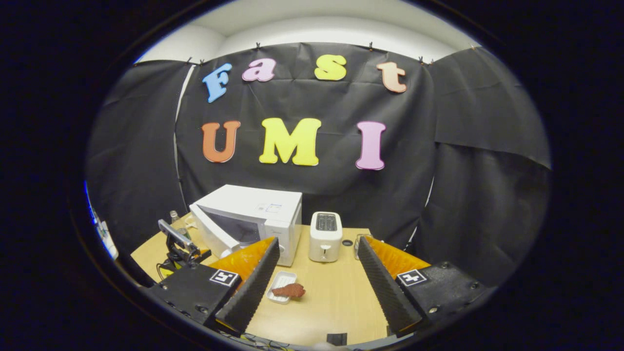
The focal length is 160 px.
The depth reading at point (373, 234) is 0.971 m.
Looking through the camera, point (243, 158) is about 0.888 m away.
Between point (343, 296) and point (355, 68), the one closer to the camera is point (343, 296).
